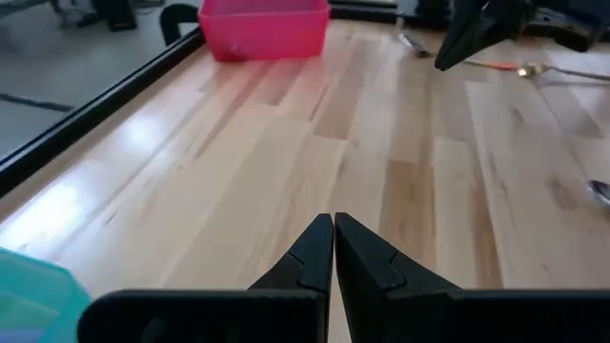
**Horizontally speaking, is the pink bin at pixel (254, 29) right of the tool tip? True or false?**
False.

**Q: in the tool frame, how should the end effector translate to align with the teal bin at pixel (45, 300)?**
Left: 12.9 cm; down: 4.6 cm.

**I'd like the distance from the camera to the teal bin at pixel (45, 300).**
13.9 cm.

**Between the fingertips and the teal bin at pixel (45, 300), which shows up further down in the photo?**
The teal bin at pixel (45, 300).

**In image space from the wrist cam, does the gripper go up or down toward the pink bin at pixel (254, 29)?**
Up.

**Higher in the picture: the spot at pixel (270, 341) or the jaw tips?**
The jaw tips.

